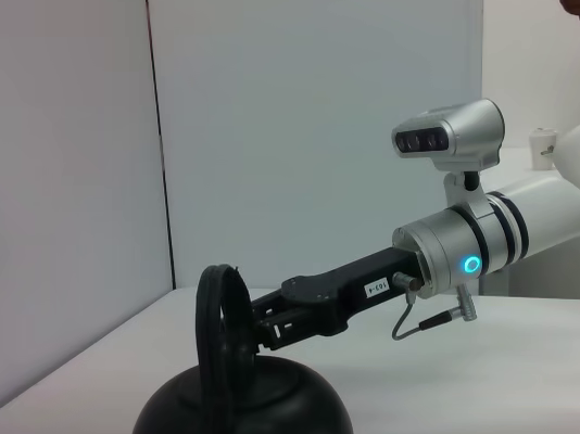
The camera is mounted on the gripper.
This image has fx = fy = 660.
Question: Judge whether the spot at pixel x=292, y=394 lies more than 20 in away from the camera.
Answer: nope

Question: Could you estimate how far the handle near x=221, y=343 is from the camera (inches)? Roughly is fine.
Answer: Estimated at 14 in.

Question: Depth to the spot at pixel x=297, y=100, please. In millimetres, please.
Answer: It's roughly 814 mm from the lens.

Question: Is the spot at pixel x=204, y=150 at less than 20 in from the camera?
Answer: nope

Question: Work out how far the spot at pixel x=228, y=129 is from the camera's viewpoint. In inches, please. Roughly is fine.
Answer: It's about 33 in away.

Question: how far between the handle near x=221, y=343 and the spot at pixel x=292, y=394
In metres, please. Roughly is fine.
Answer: Around 0.05 m, point to point.

